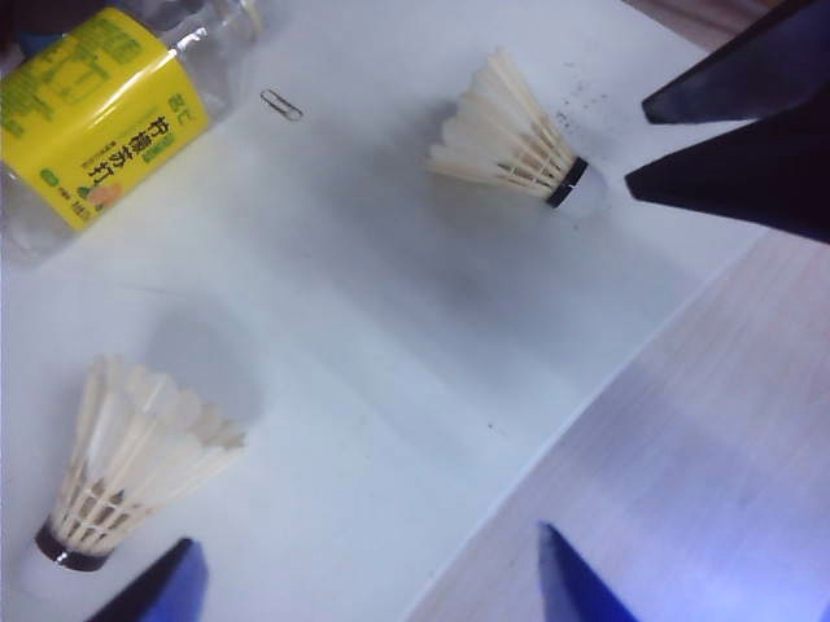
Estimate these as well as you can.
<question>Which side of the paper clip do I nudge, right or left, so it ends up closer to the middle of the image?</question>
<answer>left</answer>
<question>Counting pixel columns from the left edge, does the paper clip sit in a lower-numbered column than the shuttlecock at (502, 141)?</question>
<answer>yes</answer>
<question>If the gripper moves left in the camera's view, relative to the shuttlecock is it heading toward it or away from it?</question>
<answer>away from it</answer>
